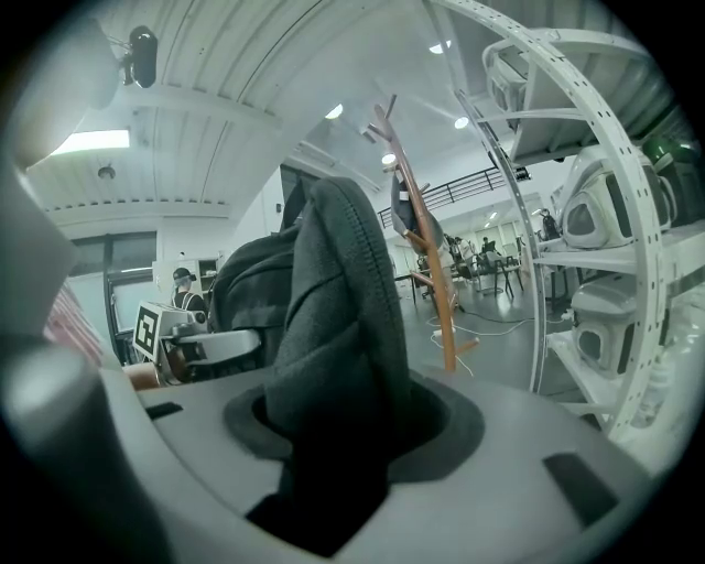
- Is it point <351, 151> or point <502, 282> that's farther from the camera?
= point <351, 151>
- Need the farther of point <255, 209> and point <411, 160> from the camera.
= point <411, 160>
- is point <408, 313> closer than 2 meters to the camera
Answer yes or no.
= no
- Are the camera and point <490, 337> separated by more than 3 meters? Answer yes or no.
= no
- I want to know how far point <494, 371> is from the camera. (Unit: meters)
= 0.81
